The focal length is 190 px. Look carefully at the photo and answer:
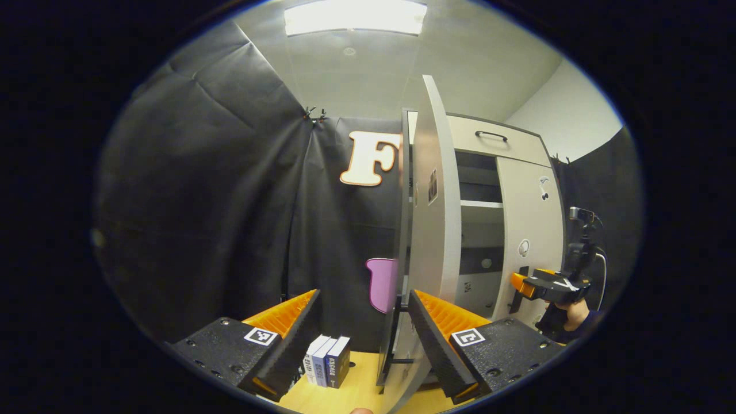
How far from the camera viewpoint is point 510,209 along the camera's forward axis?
34.8 cm

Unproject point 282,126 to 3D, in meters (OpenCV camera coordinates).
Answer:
(-0.280, -0.313, 0.505)

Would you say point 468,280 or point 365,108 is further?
point 365,108

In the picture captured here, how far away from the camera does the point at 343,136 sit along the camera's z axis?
0.72 meters

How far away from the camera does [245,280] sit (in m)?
0.39

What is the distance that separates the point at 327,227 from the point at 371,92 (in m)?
1.60

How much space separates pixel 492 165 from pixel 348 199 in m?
0.52

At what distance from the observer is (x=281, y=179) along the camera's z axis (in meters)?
0.53

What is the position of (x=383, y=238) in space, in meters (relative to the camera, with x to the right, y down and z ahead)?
(0.059, 0.117, 0.641)

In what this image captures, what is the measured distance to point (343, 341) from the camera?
46.8 centimetres

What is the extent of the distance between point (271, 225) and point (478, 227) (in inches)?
28.24

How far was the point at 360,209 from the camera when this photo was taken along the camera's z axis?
661 mm

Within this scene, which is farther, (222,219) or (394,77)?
(394,77)

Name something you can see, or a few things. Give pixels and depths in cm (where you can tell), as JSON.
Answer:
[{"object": "table", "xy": [357, 391]}, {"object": "door", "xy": [529, 229]}, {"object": "cabinet", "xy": [489, 138], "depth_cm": 41.7}]

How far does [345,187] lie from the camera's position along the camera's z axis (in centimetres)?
67.7

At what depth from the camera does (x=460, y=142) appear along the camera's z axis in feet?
1.39

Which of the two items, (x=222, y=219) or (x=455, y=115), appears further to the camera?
(x=455, y=115)

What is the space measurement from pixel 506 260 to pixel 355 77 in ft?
6.02
